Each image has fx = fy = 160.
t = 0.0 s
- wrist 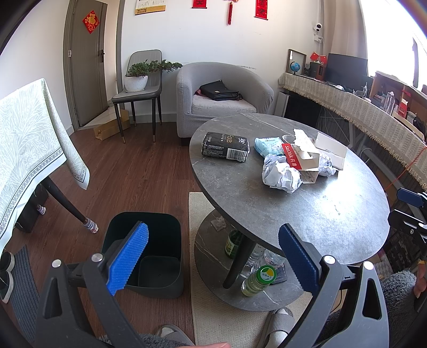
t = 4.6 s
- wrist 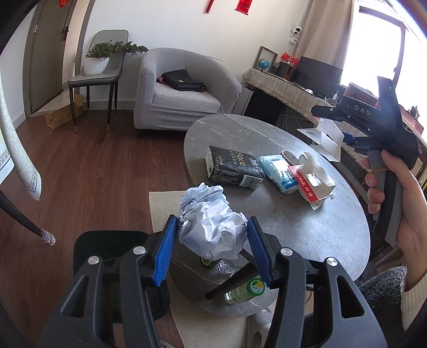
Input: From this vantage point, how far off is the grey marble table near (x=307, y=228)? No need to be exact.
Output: Looking through the camera, the grey marble table near (x=307, y=228) is about 19 centimetres away.
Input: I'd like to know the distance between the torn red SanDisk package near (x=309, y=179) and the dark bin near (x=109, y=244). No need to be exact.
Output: Between the torn red SanDisk package near (x=309, y=179) and the dark bin near (x=109, y=244), the distance is 48 centimetres.
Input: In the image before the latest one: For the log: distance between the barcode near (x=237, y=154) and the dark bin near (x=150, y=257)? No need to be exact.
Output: The barcode near (x=237, y=154) and the dark bin near (x=150, y=257) are 59 centimetres apart.
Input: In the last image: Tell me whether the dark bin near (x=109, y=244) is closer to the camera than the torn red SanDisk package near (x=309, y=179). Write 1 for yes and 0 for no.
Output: 0
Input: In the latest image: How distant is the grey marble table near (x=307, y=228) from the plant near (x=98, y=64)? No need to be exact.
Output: The actual distance between the plant near (x=98, y=64) and the grey marble table near (x=307, y=228) is close to 142 centimetres.
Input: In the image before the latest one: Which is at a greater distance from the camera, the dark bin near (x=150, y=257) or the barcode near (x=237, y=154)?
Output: Checking the dark bin near (x=150, y=257) against the barcode near (x=237, y=154), the farther from the camera turns out to be the dark bin.
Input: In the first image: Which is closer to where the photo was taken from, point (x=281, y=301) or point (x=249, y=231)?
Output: Out of point (x=281, y=301) and point (x=249, y=231), closest to the camera is point (x=249, y=231).
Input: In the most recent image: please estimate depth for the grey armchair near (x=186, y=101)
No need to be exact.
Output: Seen from the camera, the grey armchair near (x=186, y=101) lies at a depth of 97 centimetres.
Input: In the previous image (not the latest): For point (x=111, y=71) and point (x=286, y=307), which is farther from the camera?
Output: Depth comparison of point (x=111, y=71) and point (x=286, y=307): the farther is point (x=111, y=71).
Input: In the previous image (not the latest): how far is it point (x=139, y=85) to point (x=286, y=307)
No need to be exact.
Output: The Euclidean distance from point (x=139, y=85) to point (x=286, y=307) measures 172 centimetres.
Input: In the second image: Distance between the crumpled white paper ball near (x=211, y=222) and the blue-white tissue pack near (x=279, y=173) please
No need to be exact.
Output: From the crumpled white paper ball near (x=211, y=222) to the blue-white tissue pack near (x=279, y=173) it is 17 centimetres.
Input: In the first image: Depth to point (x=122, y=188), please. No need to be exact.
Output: Relative to the camera, point (x=122, y=188) sits at a depth of 90 centimetres.
